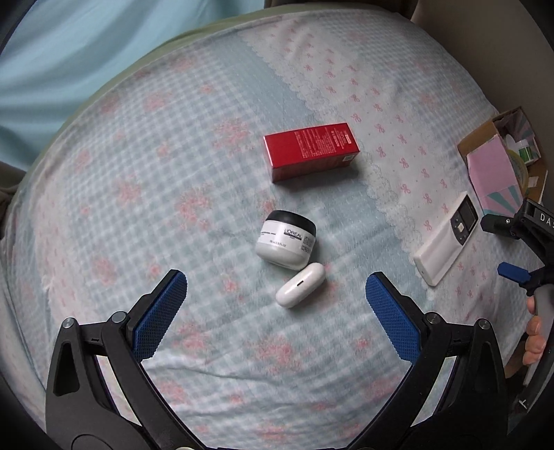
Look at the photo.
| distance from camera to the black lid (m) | 0.200 |
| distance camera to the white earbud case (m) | 0.191 |
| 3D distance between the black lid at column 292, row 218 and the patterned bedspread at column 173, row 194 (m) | 0.154 |
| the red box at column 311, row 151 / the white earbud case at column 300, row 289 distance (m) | 0.142 |
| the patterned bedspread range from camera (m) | 0.245 |
